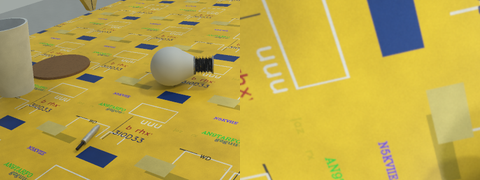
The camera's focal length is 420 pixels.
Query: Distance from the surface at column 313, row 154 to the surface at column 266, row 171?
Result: 31 mm
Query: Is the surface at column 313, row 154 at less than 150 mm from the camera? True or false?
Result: false
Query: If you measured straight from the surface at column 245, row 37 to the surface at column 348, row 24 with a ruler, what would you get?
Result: 54 mm
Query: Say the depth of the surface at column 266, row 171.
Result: 260 mm
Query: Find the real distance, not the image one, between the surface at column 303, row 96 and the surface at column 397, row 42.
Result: 61 mm
